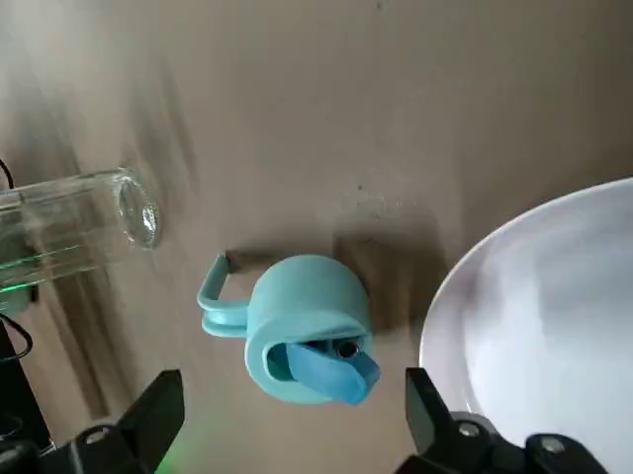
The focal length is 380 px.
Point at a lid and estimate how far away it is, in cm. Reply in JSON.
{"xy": [302, 325], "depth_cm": 16.5}
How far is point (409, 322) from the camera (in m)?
0.200
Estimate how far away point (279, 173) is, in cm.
22.9
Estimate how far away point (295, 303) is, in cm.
17.1
